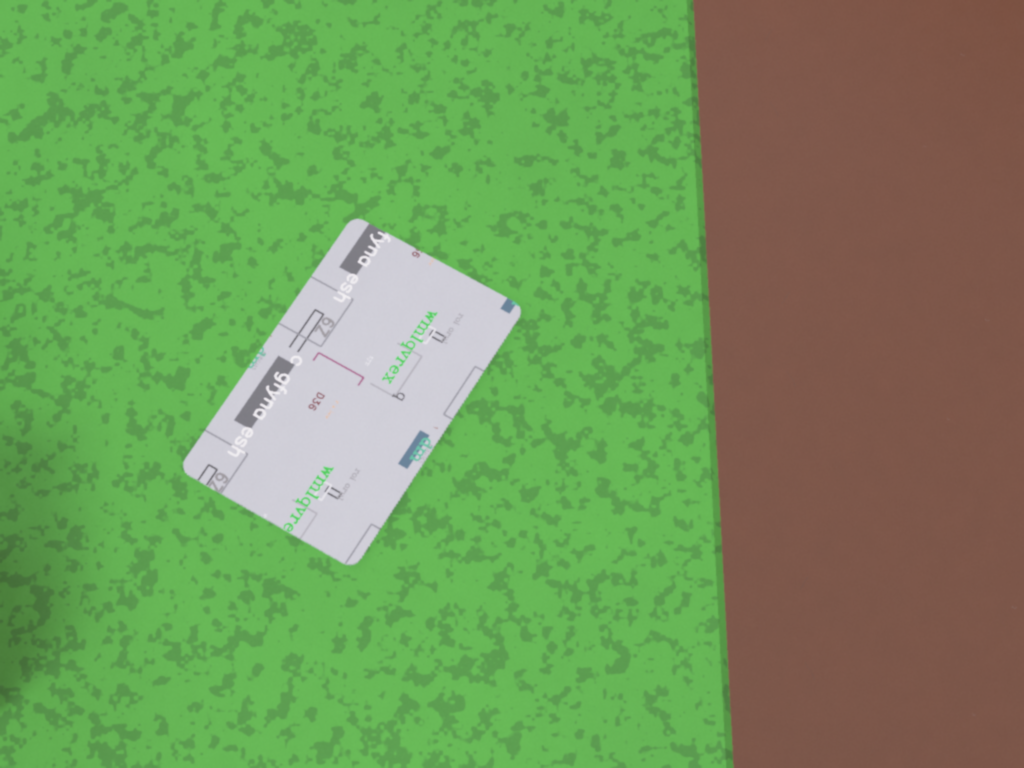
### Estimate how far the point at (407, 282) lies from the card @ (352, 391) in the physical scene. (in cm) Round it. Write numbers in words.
three centimetres

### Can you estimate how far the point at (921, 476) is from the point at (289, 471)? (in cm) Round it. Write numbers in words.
ninety-two centimetres

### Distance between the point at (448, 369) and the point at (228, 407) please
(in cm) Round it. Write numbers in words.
six centimetres

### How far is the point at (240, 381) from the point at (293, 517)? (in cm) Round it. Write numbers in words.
four centimetres

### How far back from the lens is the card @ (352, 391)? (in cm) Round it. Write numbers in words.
eighty centimetres

